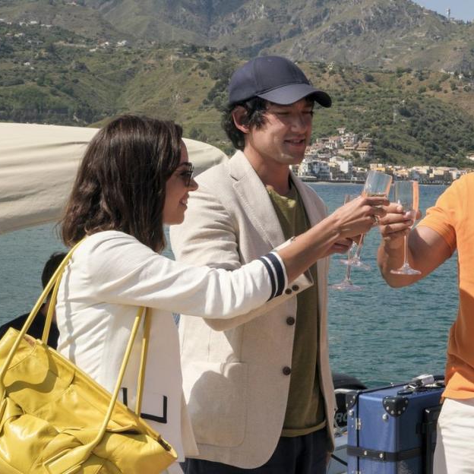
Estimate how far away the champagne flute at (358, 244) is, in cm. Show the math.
Edges: (346, 194), (355, 267)
Real size ≈ 21.9 cm
Size in pixels = √((355 − 346)² + (267 − 194)²) = 74 px
Focal length ≈ 970 px
Depth = focal length × real size ÷ size in pixels = 970 × 21.9 ÷ 74 = 287.1 cm
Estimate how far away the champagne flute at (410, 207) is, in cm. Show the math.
Edges: (405, 180), (405, 275)
Real size ≈ 27.3 cm
Size in pixels = 275 − 180 = 95 px
Depth = focal length × real size ÷ size in pixels = 970 × 27.3 ÷ 95 = 278.7 cm
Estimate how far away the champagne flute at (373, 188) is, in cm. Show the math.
Edges: (381, 171), (354, 266)
Real size ≈ 27.3 cm
Size in pixels = √((381 − 354)² + (266 − 171)²) = 99 px
Depth = focal length × real size ÷ size in pixels = 970 × 27.3 ÷ 99 = 267.5 cm
